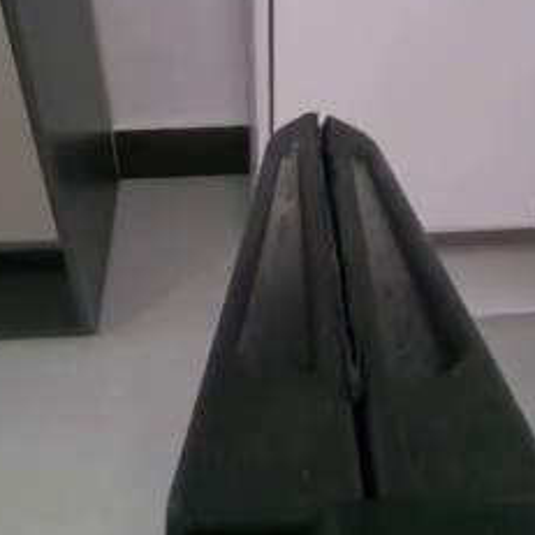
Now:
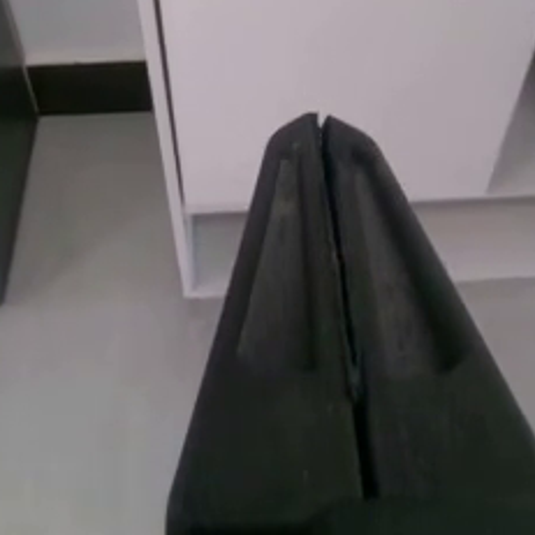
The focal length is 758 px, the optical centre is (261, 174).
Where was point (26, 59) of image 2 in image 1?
[115, 125]
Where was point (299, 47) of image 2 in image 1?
[381, 83]
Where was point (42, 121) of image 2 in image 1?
[124, 184]
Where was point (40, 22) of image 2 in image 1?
[131, 93]
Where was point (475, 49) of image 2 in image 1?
[525, 87]
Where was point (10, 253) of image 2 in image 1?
[103, 290]
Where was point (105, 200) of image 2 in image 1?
[185, 247]
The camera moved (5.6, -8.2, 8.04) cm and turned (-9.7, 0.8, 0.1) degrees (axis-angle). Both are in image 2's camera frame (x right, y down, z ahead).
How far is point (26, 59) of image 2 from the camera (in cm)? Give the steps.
Match in image 1: (115, 125)
Lens distortion: small
With the camera's turn undone = (115, 125) rotated by (9.7, -0.8, -0.1) degrees = (100, -7)
Disparity in x = 100 - 26 = 74 px
Pixels from centre = 100 - 261 = -161 px
Depth = (focal length * move right - pixels from centre * move ahead) / disparity = (758 * 5.6 - (-161) * 8.04) / 74 = (4244.8 - (-1294.44)) / 74 = 5539.24 / 74 = 74.9 cm
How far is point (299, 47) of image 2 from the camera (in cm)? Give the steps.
Match in image 1: (381, 83)
Lens distortion: small
With the camera's turn undone = (381, 83) rotated by (9.7, -0.8, -0.1) degrees = (374, -51)
Disparity in y = -51 - 47 = -98 px
Pixels from centre = -51 - 174 = -225 px
Depth = (focal length * move down - pixels from centre * move ahead) / disparity = (758 * (-8.2) - (-225) * 8.04) / (-98) = (-6215.6 - (-1809)) / (-98) = -4406.6 / (-98) = 45.0 cm
